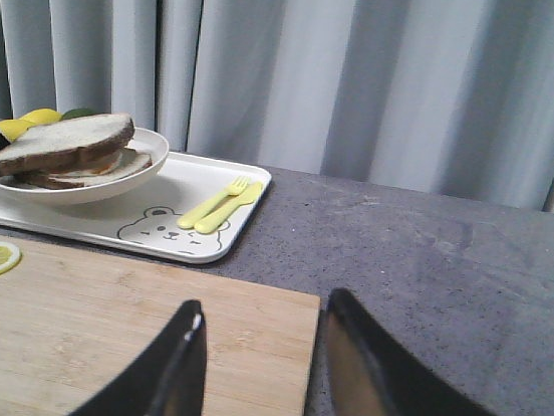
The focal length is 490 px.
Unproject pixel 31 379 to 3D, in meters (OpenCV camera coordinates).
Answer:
(-0.163, 0.113, 0.328)

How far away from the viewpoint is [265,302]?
0.43m

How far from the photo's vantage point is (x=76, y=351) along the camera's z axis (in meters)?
0.35

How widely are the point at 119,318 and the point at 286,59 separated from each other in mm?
503

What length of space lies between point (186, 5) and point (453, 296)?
52.1cm

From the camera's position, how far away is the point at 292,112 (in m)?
0.78

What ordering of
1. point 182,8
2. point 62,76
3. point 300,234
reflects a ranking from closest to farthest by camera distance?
point 300,234 < point 182,8 < point 62,76

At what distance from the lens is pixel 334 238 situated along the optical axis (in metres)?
0.58

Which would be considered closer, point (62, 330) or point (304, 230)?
point (62, 330)

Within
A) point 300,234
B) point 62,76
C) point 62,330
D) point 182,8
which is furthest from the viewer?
point 62,76

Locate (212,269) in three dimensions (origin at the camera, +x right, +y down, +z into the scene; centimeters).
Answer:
(-6.4, 6.1, 49.1)

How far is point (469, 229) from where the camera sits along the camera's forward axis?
64.4 centimetres

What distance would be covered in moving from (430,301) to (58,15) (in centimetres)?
66.4

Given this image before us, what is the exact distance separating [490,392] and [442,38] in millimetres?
478

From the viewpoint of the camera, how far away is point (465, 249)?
1.951ft

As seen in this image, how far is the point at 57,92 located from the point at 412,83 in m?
0.57

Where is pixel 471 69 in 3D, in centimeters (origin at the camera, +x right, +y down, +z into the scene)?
(26.2, -18.7, 67.8)

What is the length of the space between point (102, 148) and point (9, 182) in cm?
11.1

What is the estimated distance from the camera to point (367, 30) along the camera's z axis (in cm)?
69.6

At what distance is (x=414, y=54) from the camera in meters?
0.71

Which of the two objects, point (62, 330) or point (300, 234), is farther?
point (300, 234)

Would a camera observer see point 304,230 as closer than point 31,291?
No

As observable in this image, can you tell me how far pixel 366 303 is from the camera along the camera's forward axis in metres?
0.47
